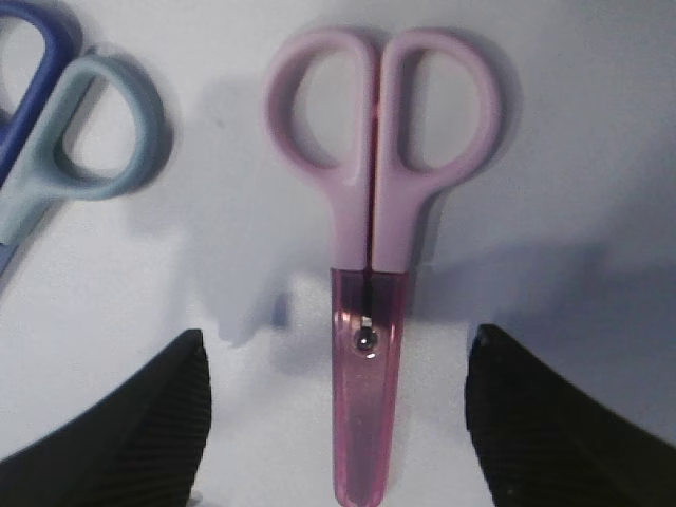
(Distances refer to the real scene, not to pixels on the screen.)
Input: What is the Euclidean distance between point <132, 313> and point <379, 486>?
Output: The distance is about 3.2 inches.
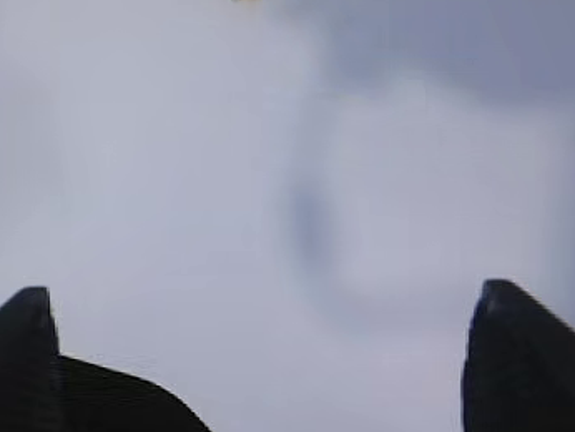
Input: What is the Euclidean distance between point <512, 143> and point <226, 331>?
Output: The distance is about 5.1 inches.
